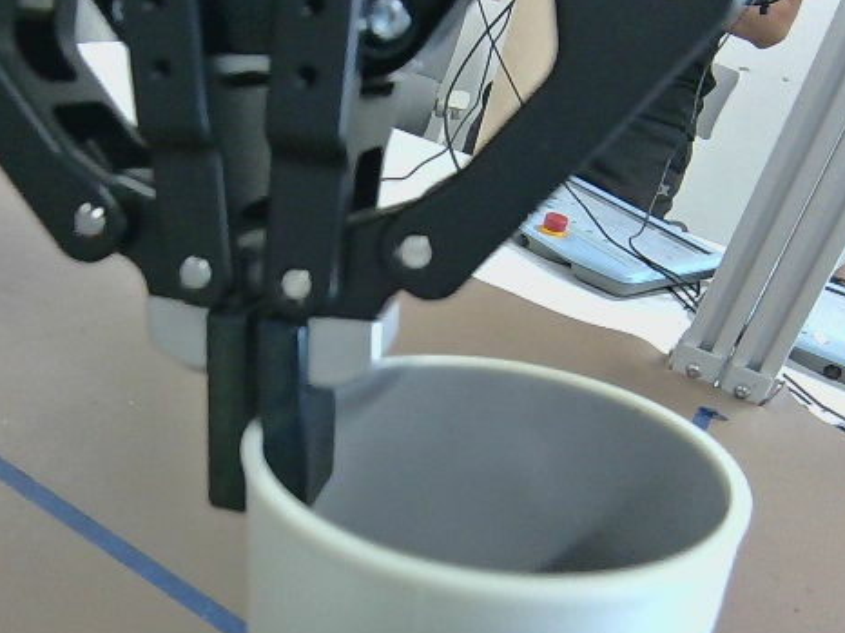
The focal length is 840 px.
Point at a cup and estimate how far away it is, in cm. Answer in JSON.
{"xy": [483, 617], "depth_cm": 9.7}
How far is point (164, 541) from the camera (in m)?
0.361
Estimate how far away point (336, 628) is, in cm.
10.6
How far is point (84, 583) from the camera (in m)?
0.333
